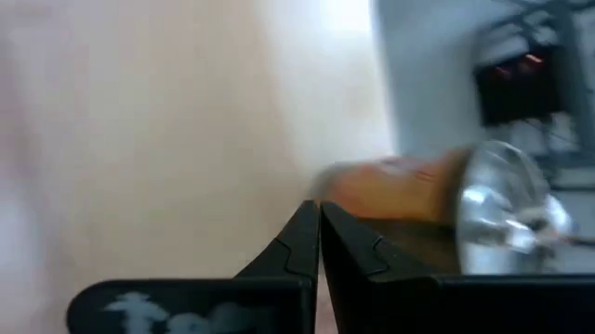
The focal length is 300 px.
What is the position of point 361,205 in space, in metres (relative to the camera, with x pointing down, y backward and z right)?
(0.021, -0.156, 0.034)

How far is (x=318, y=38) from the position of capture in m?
0.191

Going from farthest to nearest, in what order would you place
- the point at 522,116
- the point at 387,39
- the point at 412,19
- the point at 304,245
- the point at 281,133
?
the point at 522,116, the point at 412,19, the point at 387,39, the point at 281,133, the point at 304,245

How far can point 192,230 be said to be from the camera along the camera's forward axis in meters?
0.138

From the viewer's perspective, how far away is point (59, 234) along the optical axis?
0.365 ft

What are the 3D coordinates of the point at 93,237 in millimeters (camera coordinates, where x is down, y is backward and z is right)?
(29, -117, -79)

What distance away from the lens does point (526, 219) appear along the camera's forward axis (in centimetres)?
12.9

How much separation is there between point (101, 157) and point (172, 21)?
7.1 centimetres

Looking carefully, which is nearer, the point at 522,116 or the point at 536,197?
the point at 536,197

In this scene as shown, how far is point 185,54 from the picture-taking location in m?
0.143

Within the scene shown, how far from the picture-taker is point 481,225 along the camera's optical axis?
0.392ft

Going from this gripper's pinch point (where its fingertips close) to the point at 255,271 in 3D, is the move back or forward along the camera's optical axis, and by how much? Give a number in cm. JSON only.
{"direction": "back", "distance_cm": 4.9}

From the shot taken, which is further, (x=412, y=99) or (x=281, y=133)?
(x=412, y=99)

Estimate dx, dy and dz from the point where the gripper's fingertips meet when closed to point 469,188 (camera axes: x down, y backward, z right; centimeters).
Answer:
(-0.9, -1.1, 5.9)

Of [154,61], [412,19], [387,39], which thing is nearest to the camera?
[154,61]

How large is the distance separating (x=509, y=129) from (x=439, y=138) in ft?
3.160

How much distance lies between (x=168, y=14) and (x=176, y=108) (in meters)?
0.045

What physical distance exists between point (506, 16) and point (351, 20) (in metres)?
2.879

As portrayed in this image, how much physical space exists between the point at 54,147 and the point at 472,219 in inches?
6.44

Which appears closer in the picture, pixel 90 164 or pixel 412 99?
pixel 90 164

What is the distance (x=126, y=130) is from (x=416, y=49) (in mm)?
2259

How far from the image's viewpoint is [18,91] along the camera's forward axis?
10.9 centimetres

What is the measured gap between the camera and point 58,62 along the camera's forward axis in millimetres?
116

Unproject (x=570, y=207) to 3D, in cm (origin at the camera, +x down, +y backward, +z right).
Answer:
(38.3, -269.1, 247.8)

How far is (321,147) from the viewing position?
0.604ft

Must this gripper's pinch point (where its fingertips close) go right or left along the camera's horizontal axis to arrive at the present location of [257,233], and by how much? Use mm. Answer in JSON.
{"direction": "left", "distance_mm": 31}

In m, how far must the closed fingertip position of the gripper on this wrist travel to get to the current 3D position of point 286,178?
0.063
